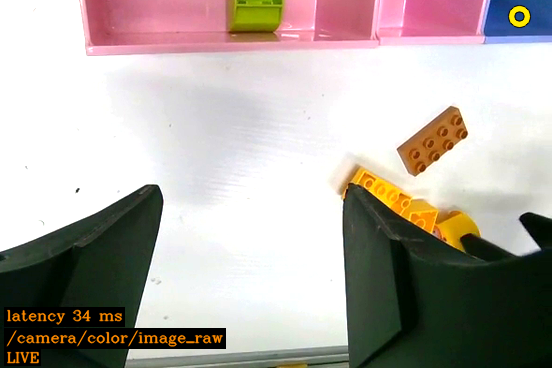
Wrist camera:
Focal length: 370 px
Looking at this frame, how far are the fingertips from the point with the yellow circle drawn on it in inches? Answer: 10.4 in.
